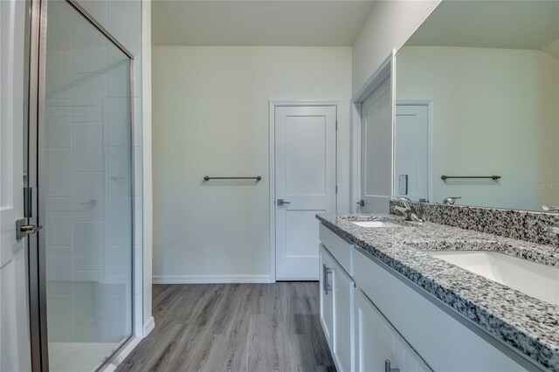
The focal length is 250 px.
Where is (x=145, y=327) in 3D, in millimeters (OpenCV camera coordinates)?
(-922, 970, 1688)

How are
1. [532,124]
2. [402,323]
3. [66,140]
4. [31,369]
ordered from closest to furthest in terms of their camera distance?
[402,323], [532,124], [31,369], [66,140]

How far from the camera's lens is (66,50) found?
1358mm

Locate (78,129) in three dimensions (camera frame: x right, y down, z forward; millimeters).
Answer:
(-1171, -328, 1428)

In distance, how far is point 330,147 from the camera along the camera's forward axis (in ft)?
8.60

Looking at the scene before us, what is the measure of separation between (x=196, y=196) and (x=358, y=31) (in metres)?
2.30

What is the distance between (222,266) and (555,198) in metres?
2.50

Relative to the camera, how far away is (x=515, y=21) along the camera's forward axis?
2.95ft

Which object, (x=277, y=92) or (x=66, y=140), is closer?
(x=66, y=140)

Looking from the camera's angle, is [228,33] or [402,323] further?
[228,33]

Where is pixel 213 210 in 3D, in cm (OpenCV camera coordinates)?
(-70, 26, 261)

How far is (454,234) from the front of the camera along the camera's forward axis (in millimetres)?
942

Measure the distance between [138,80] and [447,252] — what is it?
201 centimetres

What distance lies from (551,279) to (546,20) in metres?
0.79

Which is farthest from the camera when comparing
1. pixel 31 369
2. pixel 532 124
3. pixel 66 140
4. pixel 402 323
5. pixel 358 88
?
pixel 358 88

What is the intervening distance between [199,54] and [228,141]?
952 mm

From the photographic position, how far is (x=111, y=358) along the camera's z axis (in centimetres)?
143

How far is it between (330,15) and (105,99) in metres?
1.89

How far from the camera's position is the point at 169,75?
102 inches

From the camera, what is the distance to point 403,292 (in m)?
0.61

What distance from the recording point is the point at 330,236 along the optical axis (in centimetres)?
134

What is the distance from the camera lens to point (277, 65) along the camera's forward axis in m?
2.60

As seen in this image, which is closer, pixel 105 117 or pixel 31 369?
pixel 31 369
